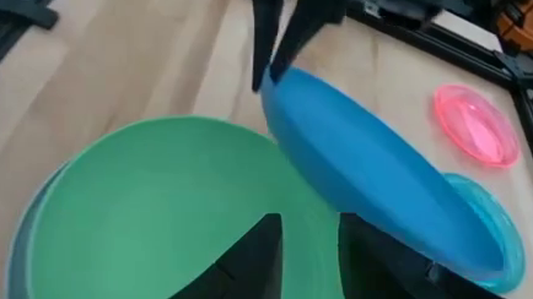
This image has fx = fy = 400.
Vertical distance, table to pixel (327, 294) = 1.1 inches.
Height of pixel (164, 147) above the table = 1.4 inches.
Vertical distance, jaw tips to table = 9.5 inches.
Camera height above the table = 13.0 inches.
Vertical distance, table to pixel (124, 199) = 0.8 inches.
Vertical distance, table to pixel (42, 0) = 0.0 inches.
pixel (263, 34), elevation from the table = 6.9 inches.
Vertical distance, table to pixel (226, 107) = 0.0 inches.
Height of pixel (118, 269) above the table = 0.6 inches.
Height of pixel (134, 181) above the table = 1.0 inches.
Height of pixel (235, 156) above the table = 1.2 inches.
